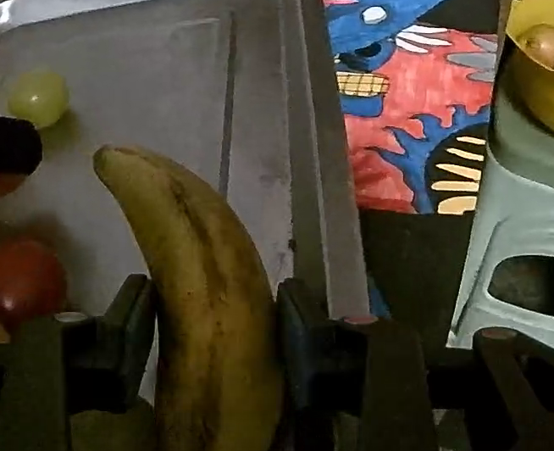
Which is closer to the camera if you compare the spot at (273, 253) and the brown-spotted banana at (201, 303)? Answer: The closer one is the brown-spotted banana at (201, 303).
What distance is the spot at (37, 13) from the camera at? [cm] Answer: The spot at (37, 13) sits about 32.7 cm away.
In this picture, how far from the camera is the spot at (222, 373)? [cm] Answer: Maybe 11.9 cm.
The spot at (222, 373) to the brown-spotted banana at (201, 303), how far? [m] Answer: Around 0.014 m.
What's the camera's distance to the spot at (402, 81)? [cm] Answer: Its depth is about 25.4 cm.
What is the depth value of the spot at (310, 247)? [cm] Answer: 18.5 cm from the camera.
